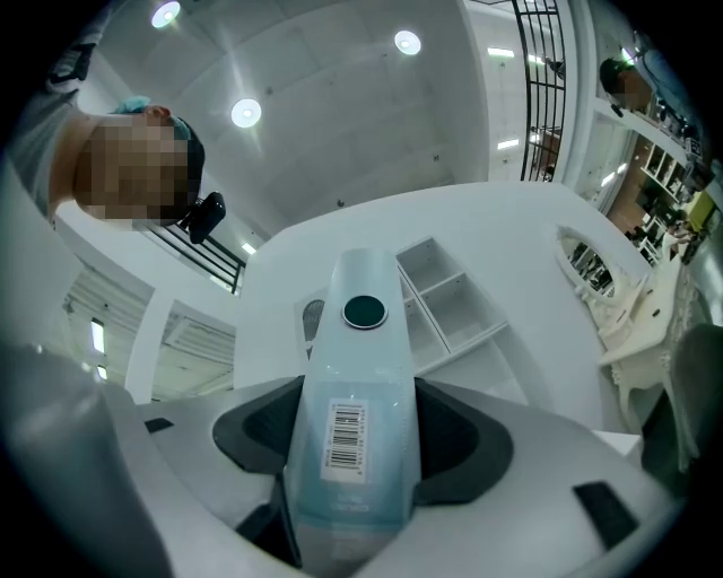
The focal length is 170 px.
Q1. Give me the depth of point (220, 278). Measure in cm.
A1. 193.8 centimeters

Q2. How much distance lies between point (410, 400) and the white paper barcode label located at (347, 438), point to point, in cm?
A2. 4.1 centimeters

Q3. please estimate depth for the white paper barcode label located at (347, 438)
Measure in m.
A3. 0.069 meters

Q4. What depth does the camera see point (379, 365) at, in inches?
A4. 3.9 inches

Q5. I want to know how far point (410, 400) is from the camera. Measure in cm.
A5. 8.7 centimeters

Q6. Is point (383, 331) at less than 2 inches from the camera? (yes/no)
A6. No

